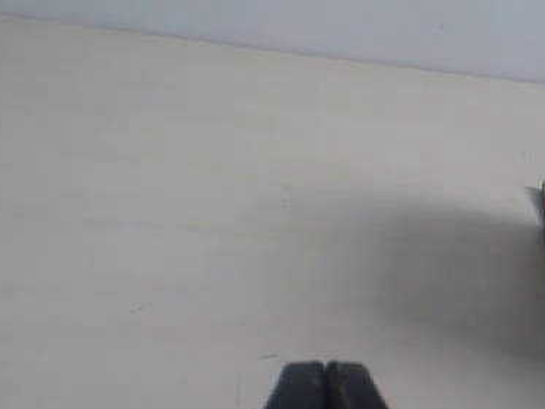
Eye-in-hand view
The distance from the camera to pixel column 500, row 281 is 43 cm.
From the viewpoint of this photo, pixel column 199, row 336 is 37 cm away.
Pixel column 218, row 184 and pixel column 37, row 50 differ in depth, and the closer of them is pixel column 218, row 184.
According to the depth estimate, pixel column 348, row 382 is 11 cm from the camera.
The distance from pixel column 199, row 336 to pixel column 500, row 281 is 19 cm.
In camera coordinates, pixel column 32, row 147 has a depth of 49 cm.
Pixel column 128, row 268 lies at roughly 40 cm from the camera.
